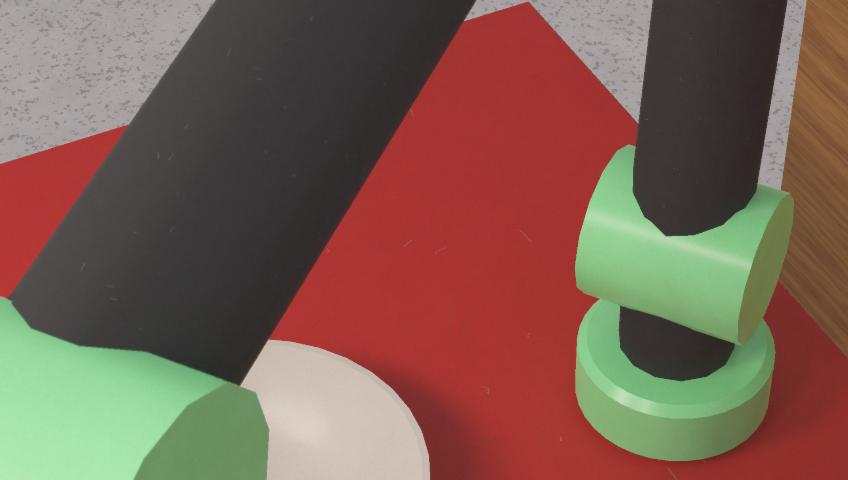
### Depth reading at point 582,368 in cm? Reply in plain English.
The picture puts point 582,368 at a depth of 83.4cm.

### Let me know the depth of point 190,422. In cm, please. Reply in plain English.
Point 190,422 has a depth from the camera of 36.2cm.

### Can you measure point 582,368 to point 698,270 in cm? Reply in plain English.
The 3D distance between point 582,368 and point 698,270 comes to 9.0cm.

